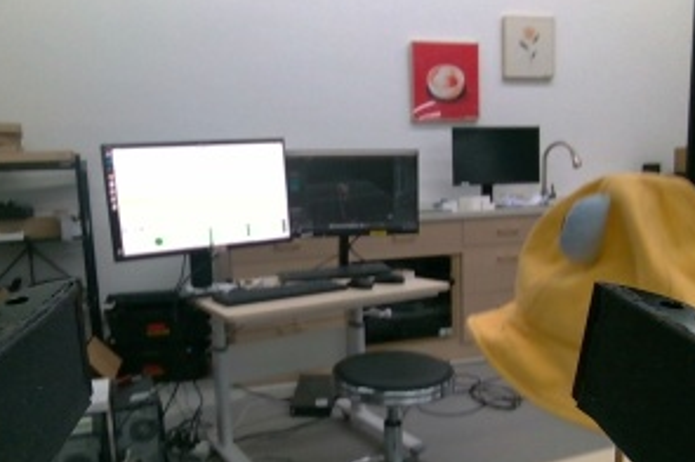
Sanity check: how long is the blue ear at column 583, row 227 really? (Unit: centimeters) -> about 4.0 centimetres
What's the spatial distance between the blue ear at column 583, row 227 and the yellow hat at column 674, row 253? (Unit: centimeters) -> about 5.0 centimetres
